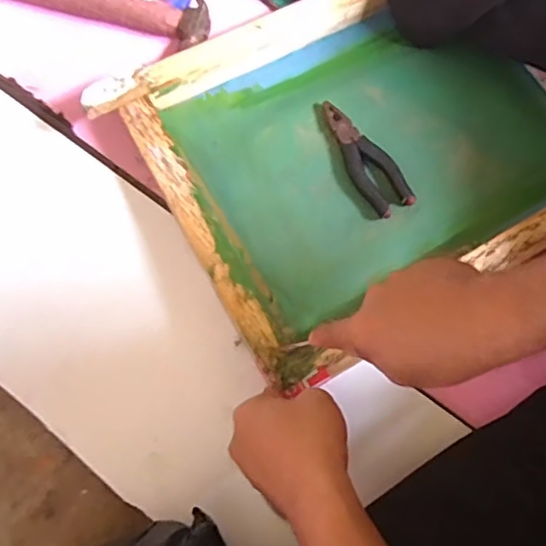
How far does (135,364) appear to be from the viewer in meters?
0.543

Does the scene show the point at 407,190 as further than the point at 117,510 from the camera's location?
Yes

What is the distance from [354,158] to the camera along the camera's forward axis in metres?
0.602

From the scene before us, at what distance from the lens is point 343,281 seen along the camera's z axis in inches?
22.37

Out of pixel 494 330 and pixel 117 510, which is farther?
pixel 117 510

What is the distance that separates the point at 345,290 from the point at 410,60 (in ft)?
0.920

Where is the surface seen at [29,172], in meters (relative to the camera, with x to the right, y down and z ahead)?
(-0.254, -0.104, 0.605)

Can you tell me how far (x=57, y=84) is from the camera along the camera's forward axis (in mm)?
672

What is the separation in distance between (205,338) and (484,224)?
11.94 inches

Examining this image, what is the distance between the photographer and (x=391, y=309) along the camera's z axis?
398 millimetres

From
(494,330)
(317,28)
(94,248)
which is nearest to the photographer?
(494,330)

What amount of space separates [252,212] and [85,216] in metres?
0.170

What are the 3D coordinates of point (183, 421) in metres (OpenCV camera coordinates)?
(-0.082, 0.137, 0.529)

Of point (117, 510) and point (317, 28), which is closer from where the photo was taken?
point (117, 510)

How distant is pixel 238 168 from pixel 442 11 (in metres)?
0.258

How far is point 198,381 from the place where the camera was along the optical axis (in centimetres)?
54.1

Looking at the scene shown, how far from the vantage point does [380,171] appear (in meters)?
0.601

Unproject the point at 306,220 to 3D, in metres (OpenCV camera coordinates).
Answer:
(0.035, -0.054, 0.586)

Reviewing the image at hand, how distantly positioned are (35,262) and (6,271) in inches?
1.11

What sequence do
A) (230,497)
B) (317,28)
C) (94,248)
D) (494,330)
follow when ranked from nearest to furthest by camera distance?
1. (494,330)
2. (230,497)
3. (94,248)
4. (317,28)

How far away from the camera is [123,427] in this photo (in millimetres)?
525

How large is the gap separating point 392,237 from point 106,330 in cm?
29.6

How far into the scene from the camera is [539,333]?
0.346 m
